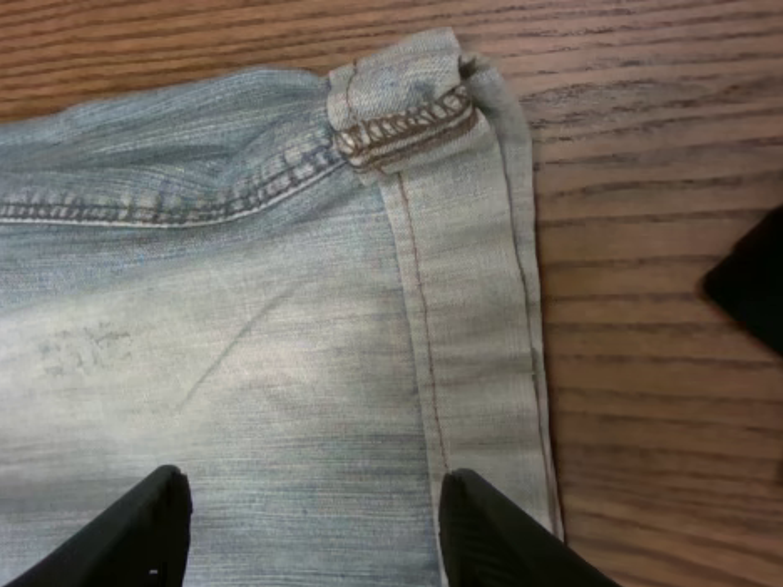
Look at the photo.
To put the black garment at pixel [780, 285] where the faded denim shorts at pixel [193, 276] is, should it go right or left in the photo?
Left.
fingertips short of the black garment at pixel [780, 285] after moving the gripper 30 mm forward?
Yes.
